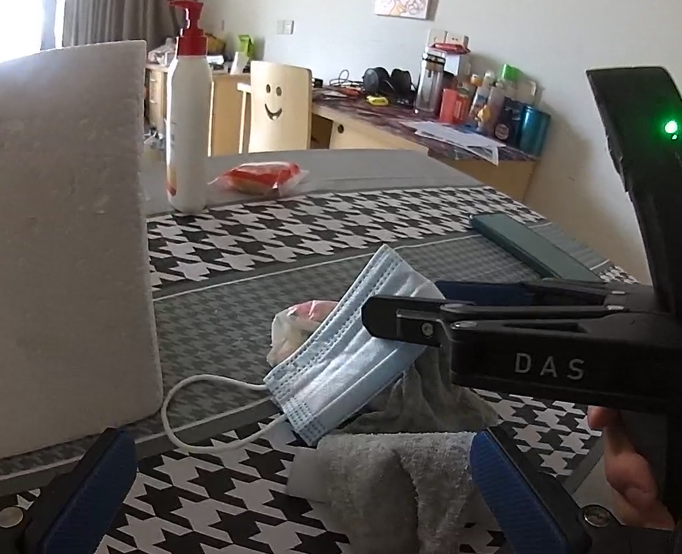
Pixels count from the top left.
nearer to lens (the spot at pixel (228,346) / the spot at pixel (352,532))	The spot at pixel (352,532)
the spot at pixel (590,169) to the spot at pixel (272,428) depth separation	843mm
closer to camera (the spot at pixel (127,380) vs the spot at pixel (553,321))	The spot at pixel (553,321)
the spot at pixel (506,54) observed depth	1127mm
